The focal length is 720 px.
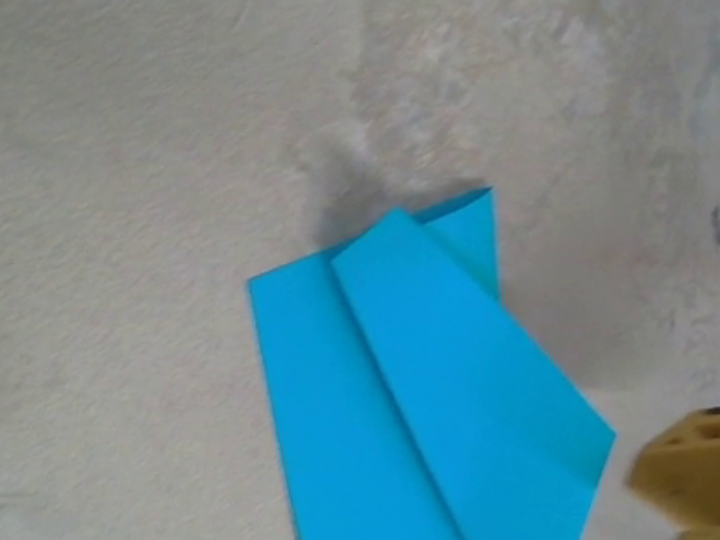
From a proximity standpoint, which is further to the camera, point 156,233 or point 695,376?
point 695,376

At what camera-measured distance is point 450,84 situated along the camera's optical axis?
0.208 m

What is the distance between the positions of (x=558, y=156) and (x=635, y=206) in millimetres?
77

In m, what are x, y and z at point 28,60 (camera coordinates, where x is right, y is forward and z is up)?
(-0.055, 0.121, 0.035)

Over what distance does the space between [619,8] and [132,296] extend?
0.745ft

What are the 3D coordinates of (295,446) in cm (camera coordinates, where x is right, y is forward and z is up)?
(-1.6, 17.5, -4.4)

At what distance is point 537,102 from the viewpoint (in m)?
0.244

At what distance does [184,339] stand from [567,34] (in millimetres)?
178

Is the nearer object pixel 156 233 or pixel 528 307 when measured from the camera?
pixel 156 233

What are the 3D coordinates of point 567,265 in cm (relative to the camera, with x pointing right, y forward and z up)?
(7.8, 27.4, 0.1)

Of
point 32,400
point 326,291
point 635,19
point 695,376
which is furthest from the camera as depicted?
point 695,376

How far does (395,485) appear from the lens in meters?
0.203

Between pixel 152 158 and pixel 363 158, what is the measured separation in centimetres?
6.0

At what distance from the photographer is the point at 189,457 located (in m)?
0.152

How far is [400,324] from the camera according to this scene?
17.9 cm

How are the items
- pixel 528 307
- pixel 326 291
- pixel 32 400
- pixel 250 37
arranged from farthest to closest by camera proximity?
pixel 528 307 > pixel 326 291 > pixel 250 37 > pixel 32 400

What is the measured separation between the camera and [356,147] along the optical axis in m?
0.181

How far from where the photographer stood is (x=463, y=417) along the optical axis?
18.9cm

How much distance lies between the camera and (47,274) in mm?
126

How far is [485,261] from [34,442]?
0.467 ft

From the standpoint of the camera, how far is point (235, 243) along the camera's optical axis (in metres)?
0.156

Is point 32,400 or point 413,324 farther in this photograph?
point 413,324
